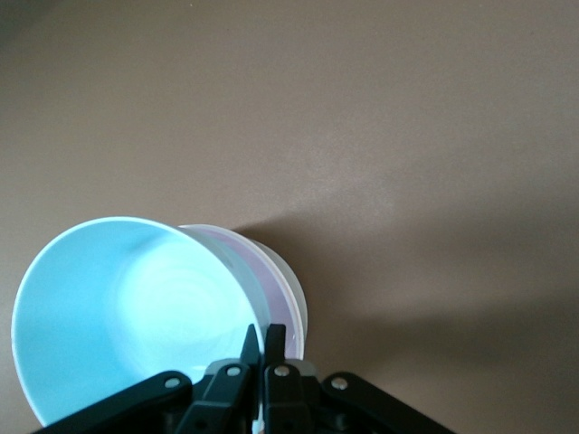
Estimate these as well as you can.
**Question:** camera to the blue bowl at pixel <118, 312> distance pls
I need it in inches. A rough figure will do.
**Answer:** 8in.

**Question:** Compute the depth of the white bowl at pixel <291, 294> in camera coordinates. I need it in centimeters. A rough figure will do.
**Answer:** 20cm.

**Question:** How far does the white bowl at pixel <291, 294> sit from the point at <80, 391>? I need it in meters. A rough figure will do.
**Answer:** 0.12m.

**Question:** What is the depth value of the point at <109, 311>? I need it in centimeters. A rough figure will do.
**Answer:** 19cm.

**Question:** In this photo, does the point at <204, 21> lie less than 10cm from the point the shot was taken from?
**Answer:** No.

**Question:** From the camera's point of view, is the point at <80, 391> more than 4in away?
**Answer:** Yes.

